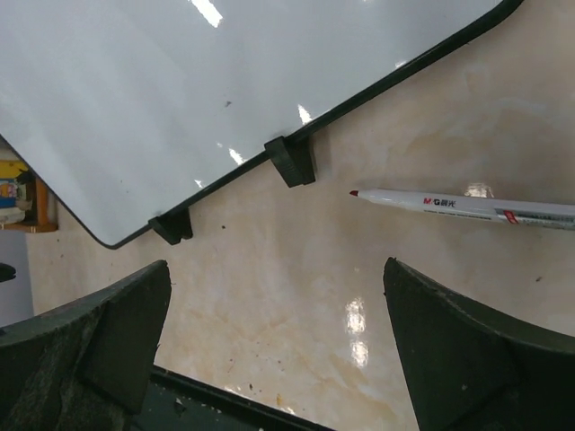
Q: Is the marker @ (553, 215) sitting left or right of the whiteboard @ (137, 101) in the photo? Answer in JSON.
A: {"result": "right"}
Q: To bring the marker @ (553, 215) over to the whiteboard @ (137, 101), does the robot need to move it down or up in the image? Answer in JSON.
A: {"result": "up"}
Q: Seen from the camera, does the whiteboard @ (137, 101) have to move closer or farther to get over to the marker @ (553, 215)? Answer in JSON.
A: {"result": "closer"}
